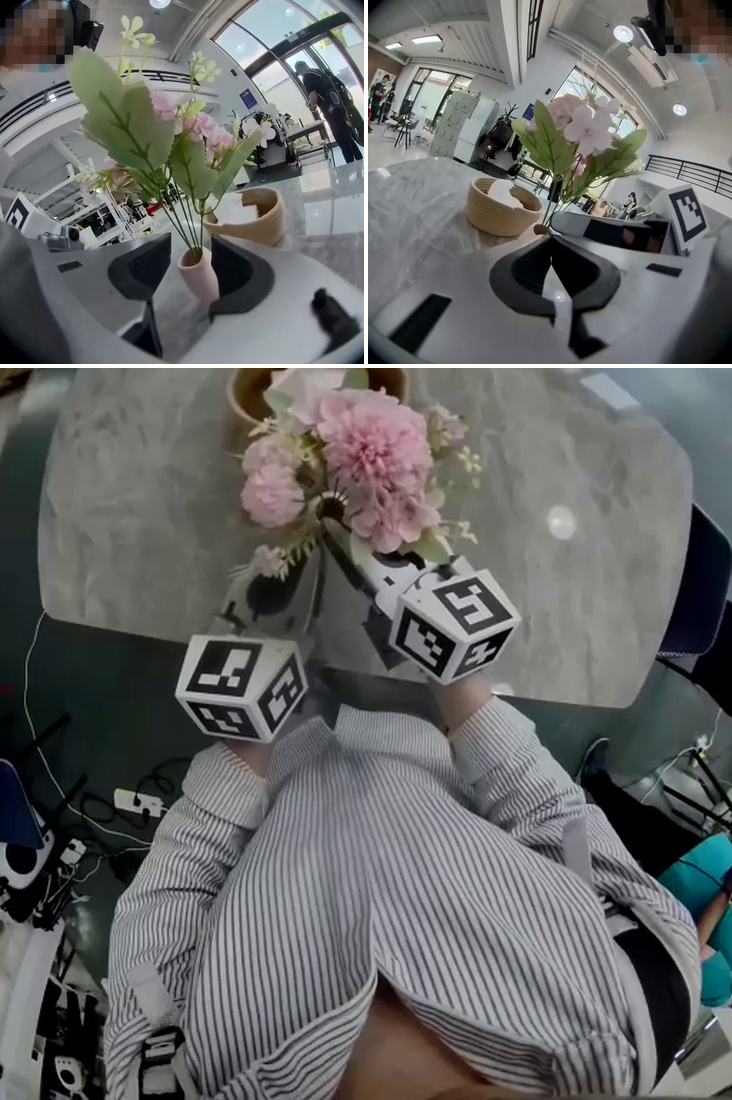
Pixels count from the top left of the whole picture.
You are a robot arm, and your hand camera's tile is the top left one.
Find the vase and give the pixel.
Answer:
(199,274)

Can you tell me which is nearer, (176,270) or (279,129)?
(176,270)

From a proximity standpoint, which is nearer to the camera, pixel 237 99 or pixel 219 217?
pixel 219 217

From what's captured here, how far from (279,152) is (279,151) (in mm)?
41

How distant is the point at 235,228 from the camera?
16.4 cm

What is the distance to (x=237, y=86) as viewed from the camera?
2.028m

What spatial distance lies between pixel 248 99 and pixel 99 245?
13.164 feet

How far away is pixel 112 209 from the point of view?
1.196 m

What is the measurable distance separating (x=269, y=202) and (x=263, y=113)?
2.793 metres

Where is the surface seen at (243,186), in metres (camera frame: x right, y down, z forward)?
(1.731, 0.135, 2.752)

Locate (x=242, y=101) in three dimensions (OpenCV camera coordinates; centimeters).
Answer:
(152.6, -211.1, 214.2)

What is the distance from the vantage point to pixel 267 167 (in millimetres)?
2500

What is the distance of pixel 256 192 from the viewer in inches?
9.45

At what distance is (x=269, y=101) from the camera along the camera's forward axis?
1794 mm

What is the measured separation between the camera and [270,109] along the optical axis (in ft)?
5.391

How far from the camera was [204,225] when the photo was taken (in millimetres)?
226

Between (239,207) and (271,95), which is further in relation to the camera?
(271,95)

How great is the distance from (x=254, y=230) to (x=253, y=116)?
2.893 meters
